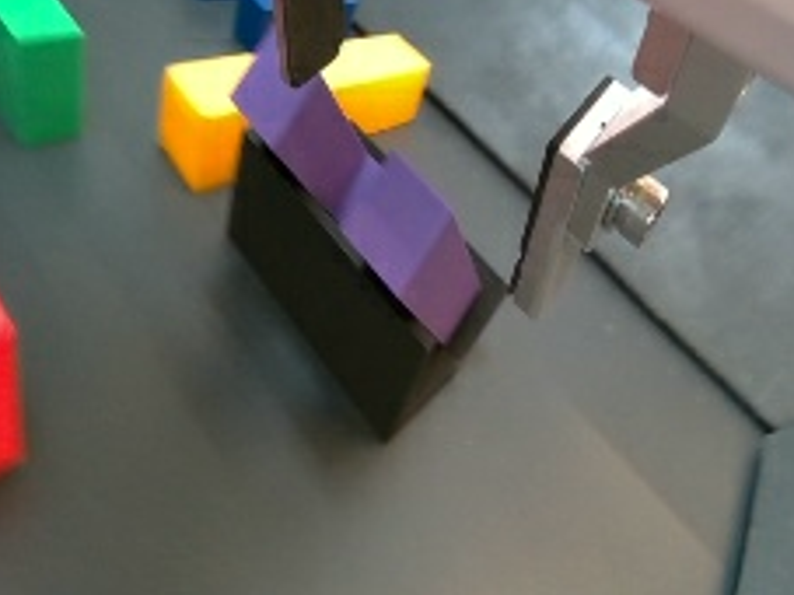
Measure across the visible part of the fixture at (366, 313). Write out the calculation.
Real size ≈ 12.1 cm
Edges: (235, 247), (456, 360)
Size in pixels = √((456 − 235)² + (360 − 247)²) = 248 px
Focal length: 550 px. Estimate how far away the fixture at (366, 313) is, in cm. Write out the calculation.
Distance from the camera = focal length × real size / size in pixels = 550 × 12.1 / 248 = 26.8 cm
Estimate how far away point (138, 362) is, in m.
0.225
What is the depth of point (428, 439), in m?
0.255
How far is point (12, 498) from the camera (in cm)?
17.9
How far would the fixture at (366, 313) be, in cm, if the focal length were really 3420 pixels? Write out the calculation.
Distance from the camera = focal length × real size / size in pixels = 3420 × 12.1 / 248 = 166.9 cm
